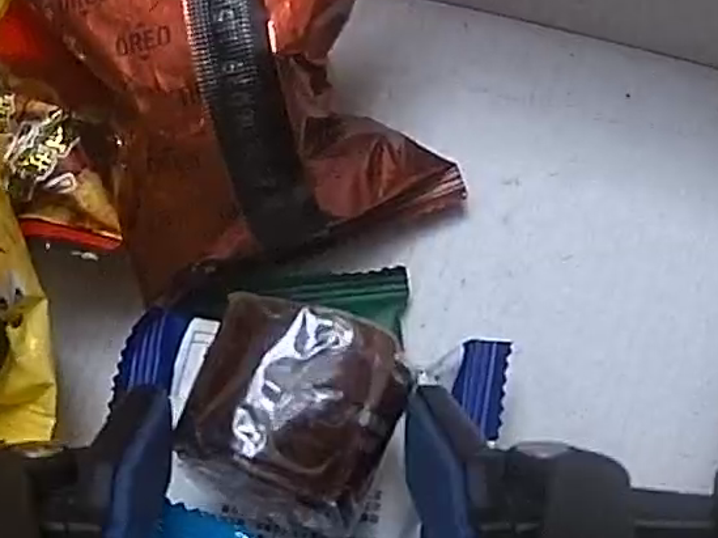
**If y counts upward from the bottom of the image, does min(y of the packet at <205, 18>, y of the brown foil-wrapped cube at <293, 409>) equal the y of the packet at <205, 18>?**
no

**Someone directly in front of the camera, looking back at it, wants to face the packet at <205, 18>. Should they turn left or right?**
right

